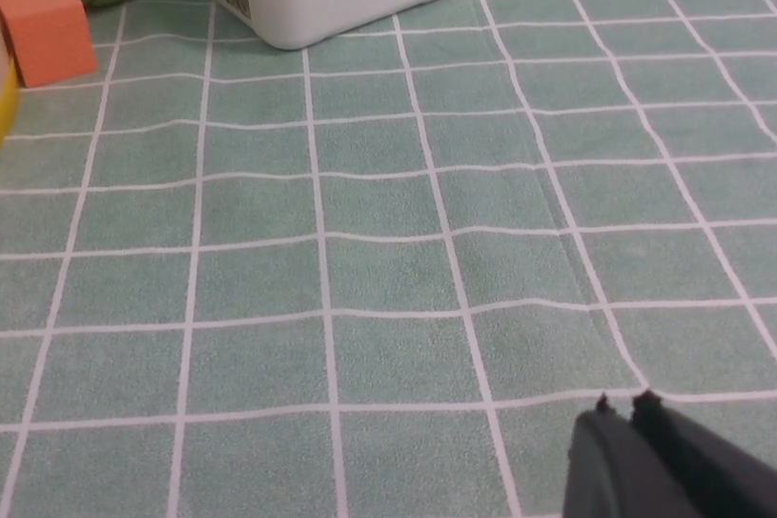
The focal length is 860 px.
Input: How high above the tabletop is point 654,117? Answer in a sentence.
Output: Its height is 0.0 centimeters.
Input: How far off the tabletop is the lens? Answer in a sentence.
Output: It's 21.5 centimeters up.
